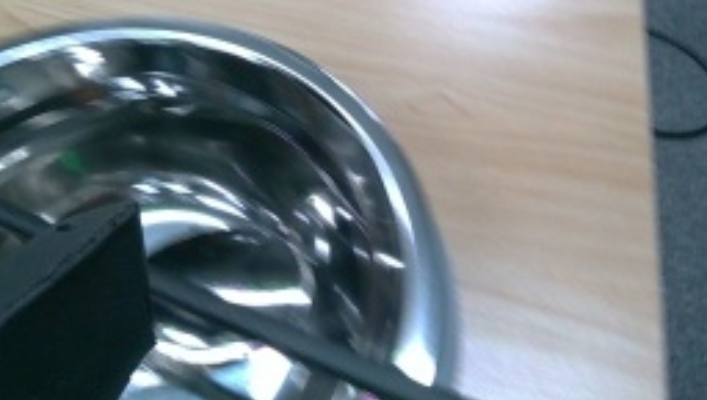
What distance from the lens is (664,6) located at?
3.781 ft

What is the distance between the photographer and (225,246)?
0.16 m

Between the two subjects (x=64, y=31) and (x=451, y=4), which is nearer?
(x=64, y=31)

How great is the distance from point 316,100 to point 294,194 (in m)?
0.03

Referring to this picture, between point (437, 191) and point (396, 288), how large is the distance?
0.235 ft

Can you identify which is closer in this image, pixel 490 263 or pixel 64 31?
pixel 64 31

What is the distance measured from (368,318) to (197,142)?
0.07 metres

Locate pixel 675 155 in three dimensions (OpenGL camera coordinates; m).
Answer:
(0.543, 0.075, -0.977)

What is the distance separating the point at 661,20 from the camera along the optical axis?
44.55 inches

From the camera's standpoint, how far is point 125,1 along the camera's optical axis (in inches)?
9.01

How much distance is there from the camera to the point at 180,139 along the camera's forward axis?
0.17 m

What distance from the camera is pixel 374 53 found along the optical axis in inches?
8.77

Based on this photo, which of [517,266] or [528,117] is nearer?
[517,266]

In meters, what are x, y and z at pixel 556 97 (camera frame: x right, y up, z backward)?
(0.075, 0.038, -0.217)

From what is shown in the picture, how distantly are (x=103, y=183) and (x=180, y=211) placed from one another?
0.072 ft

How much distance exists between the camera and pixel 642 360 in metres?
0.17

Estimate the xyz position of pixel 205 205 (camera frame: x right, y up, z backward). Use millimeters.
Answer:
(-41, -1, -171)

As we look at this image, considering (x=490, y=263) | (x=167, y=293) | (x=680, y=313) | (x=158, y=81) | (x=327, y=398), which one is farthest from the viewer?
(x=680, y=313)

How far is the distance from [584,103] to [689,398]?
2.456 ft

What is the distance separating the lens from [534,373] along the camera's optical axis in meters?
0.17

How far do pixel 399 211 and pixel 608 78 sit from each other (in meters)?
0.13

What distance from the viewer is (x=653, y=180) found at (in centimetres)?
20.1

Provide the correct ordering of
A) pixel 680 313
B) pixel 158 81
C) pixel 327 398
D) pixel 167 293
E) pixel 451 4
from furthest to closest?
pixel 680 313 > pixel 451 4 > pixel 158 81 > pixel 327 398 > pixel 167 293
